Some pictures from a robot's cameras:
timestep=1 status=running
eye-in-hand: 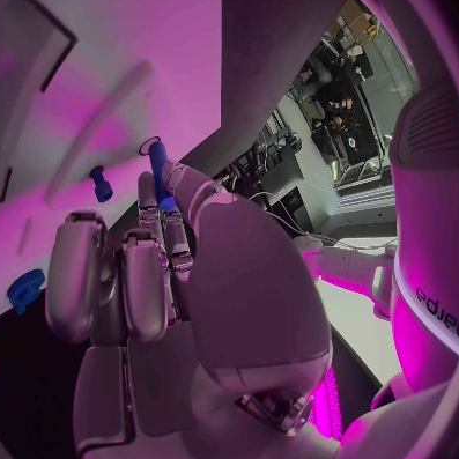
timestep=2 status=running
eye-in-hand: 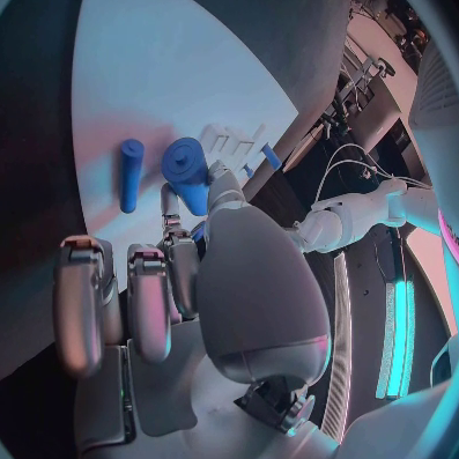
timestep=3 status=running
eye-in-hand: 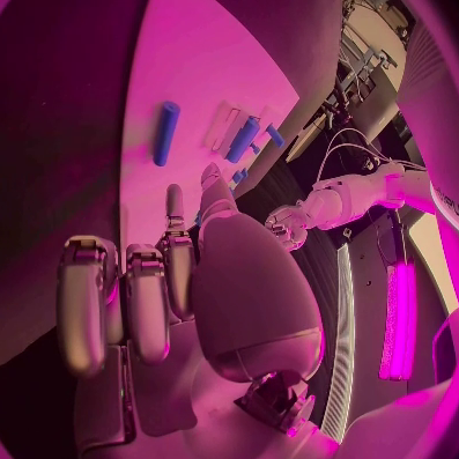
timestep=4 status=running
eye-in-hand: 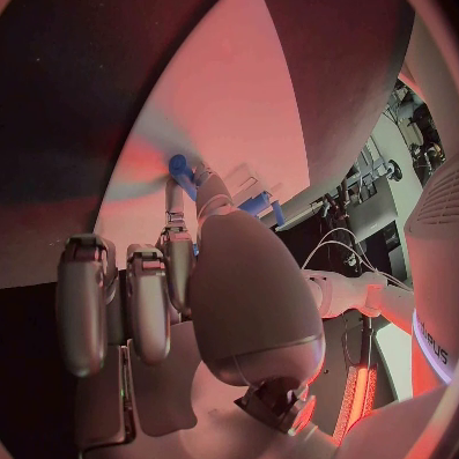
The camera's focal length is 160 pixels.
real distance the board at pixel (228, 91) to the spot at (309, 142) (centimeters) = 14.6
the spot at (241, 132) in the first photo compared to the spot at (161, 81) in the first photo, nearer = spot at (161, 81) in the first photo
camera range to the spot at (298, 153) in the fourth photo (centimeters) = 18.7
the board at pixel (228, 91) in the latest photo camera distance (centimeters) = 7.7
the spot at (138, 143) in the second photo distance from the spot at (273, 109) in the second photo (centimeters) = 19.9
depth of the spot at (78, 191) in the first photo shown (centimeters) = 8.3
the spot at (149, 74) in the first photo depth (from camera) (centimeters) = 6.4
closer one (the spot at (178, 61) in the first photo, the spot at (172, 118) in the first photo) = spot at (178, 61) in the first photo
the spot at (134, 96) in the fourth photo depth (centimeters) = 5.6
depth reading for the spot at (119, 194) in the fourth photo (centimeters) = 10.3
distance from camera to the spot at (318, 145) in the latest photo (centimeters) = 19.5
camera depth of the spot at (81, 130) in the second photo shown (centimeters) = 4.8
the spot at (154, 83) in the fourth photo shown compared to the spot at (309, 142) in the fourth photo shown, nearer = spot at (154, 83) in the fourth photo shown
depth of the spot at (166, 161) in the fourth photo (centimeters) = 10.3
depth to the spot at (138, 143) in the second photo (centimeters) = 7.9
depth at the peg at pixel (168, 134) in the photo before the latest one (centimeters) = 11.0
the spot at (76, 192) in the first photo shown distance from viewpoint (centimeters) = 8.3
